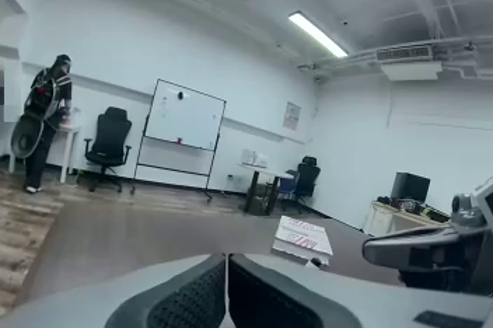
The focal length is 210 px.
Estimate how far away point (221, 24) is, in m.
3.446
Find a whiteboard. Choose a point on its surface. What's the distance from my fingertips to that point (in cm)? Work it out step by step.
Where the fingertips would meet: at (239, 247), depth ≈ 11.0 cm
Whiteboard: at (185, 115), depth ≈ 327.4 cm
Ahead = object depth - fingertip depth = 327.4 - 11.0 = 316.4 cm
Right of the fingertips ≈ -63.3 cm
Down from the fingertips ≈ -59.9 cm
Total distance = √(ahead² + right² + down²) = √(316.4² + (-63.3)² + (-59.9)²) = 328.2 cm
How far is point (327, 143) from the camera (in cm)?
430.2
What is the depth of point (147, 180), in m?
3.320
